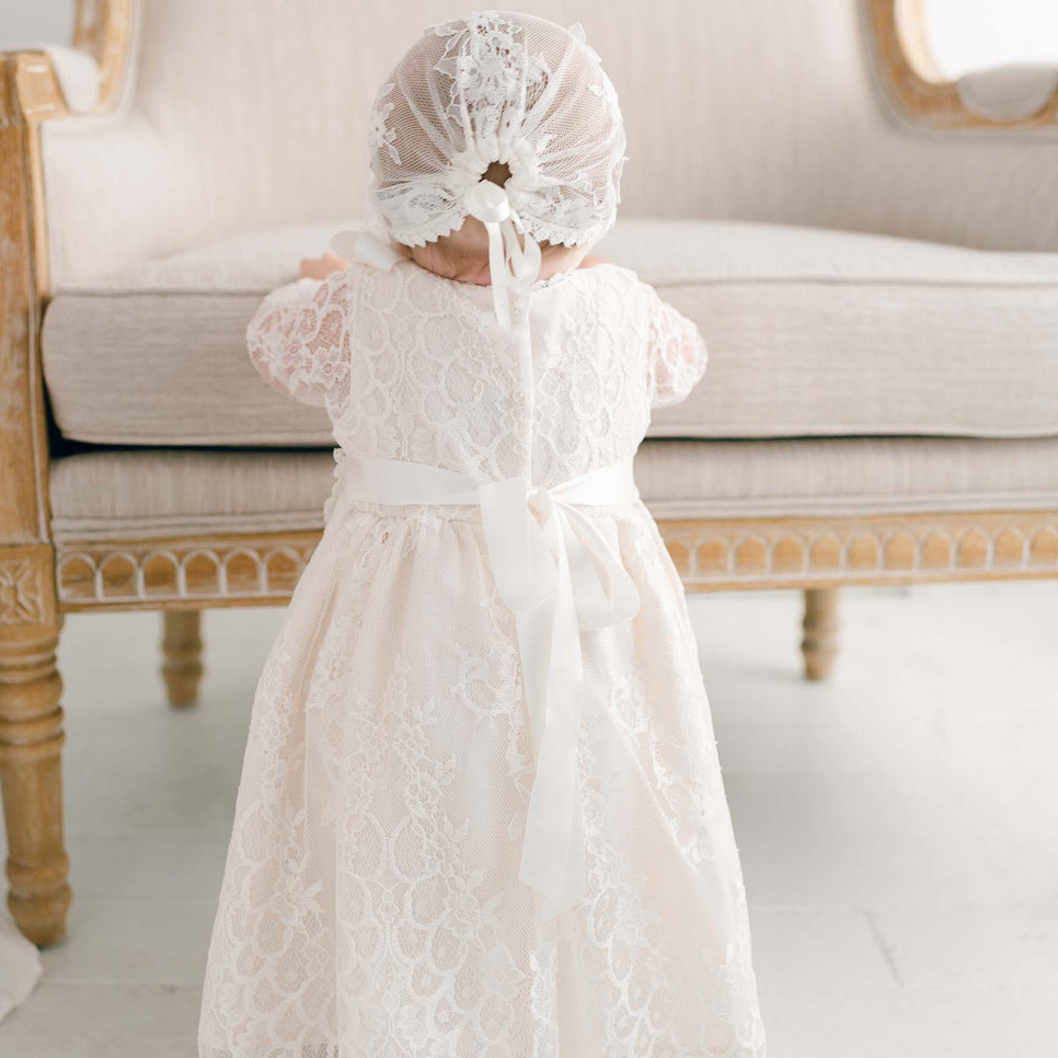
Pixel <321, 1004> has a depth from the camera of 1.323 metres.
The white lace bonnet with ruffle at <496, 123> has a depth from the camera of 1.215 metres.
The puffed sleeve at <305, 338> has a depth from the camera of 1.346 metres.
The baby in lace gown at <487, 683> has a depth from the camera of 1.265 metres.
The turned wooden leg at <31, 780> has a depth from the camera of 1.554 metres.
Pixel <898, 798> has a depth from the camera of 1.894 metres.
